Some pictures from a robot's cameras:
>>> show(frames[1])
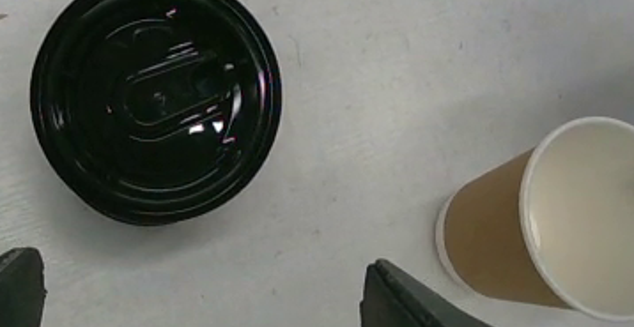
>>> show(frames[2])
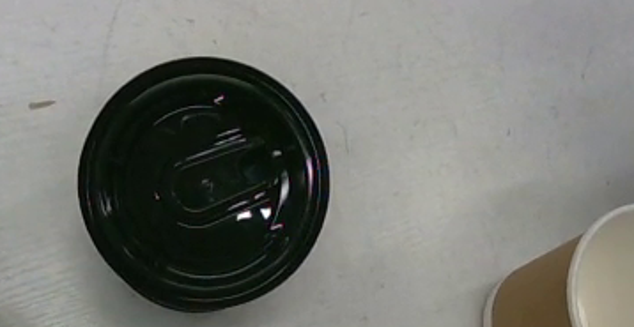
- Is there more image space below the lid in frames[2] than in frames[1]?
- no
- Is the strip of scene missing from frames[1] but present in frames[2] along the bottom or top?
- top
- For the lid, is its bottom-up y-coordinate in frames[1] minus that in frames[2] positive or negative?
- positive
